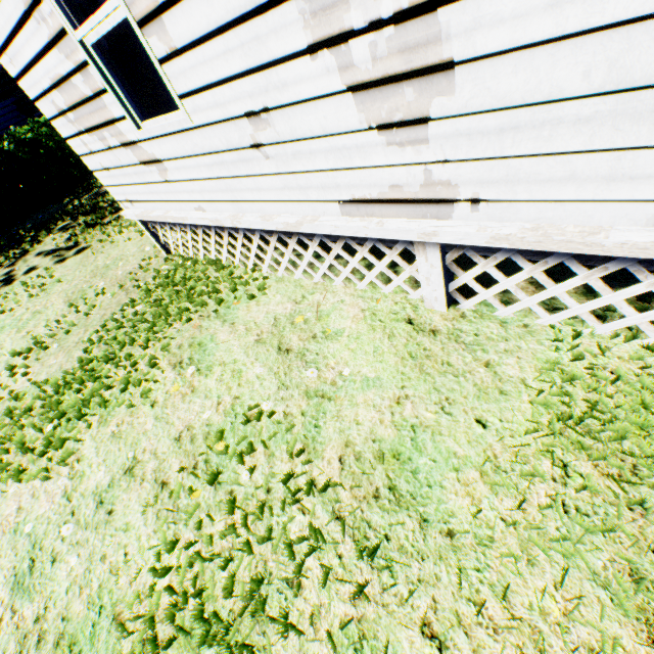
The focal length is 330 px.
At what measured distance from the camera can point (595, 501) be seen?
170 centimetres

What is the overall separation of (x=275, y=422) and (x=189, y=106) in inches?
106

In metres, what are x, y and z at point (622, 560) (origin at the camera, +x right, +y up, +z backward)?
(1.38, -1.09, -1.53)

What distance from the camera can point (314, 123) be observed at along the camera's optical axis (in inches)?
86.7

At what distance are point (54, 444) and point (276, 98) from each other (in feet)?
11.7

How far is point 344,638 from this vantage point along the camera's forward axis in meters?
1.69

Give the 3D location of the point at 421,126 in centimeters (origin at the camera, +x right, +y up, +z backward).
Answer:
(53, 113, -184)

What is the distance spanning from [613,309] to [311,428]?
2.38 metres

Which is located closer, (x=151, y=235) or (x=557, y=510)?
(x=557, y=510)

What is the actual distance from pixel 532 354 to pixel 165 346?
3.71 metres

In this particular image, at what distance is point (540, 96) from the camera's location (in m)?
1.47

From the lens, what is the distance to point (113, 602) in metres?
2.20

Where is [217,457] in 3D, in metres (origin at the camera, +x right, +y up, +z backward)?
(-0.89, -1.06, -2.66)

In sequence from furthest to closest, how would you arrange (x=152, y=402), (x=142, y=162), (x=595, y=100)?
(x=142, y=162), (x=152, y=402), (x=595, y=100)

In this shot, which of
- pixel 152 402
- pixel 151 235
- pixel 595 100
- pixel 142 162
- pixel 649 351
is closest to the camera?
pixel 595 100

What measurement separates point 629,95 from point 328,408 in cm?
239

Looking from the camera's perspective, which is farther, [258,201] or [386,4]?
[258,201]

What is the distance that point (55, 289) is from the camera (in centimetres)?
658

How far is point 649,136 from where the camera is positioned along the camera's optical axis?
137 centimetres

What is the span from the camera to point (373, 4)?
1554 millimetres

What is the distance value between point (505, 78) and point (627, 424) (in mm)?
1969

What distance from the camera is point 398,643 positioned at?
1.62 meters

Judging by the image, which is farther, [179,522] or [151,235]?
[151,235]
